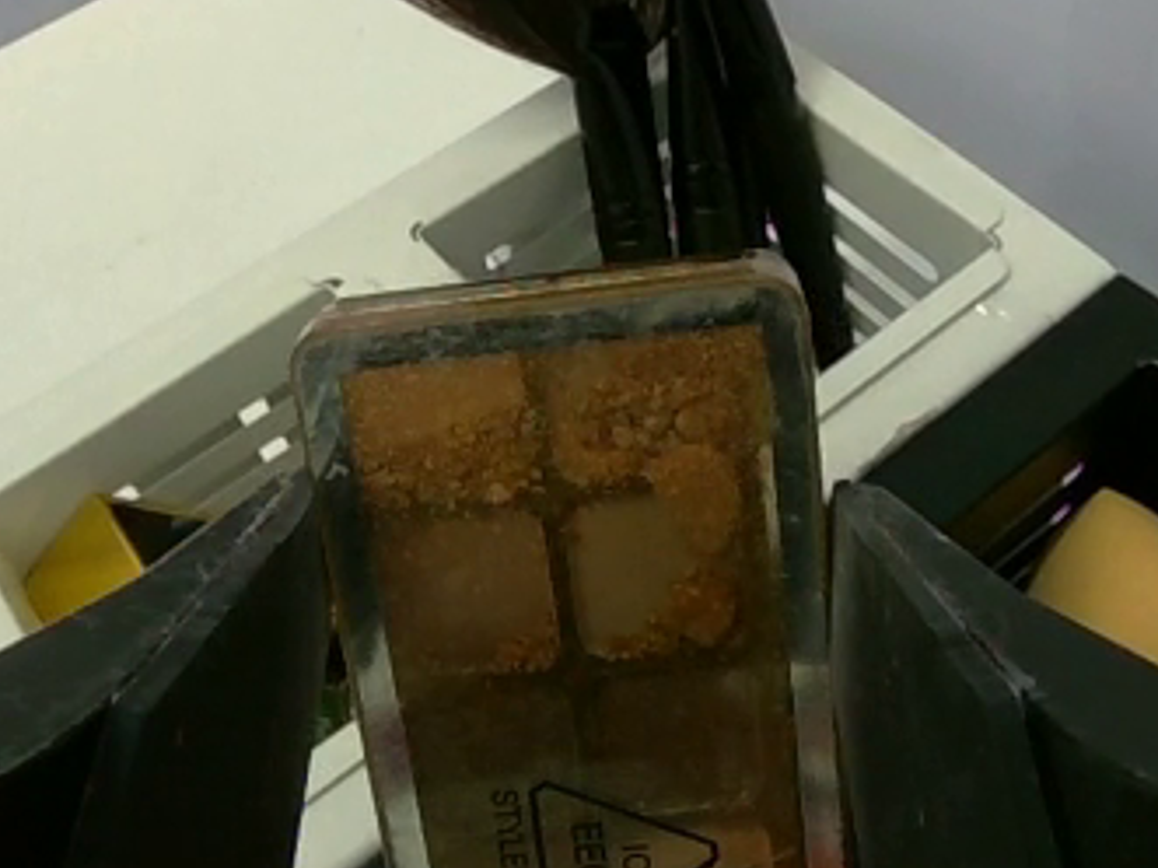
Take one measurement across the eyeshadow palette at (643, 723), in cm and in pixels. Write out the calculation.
Real size ≈ 4.6 cm
Opposite edges: (370, 751), (826, 705)
Size in pixels = sqrt((826 - 370)^2 + (751 - 705)^2) = 458 px
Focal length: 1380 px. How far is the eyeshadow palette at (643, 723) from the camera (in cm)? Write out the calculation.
Depth = focal length * real size / size in pixels = 1380 * 4.6 / 458 = 13.9 cm
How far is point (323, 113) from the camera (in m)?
0.475
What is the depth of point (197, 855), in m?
0.099
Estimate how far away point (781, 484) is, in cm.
13.3
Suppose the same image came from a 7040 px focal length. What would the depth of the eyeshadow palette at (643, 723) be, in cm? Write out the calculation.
Depth = focal length * real size / size in pixels = 7040 * 4.6 / 458 = 70.7 cm
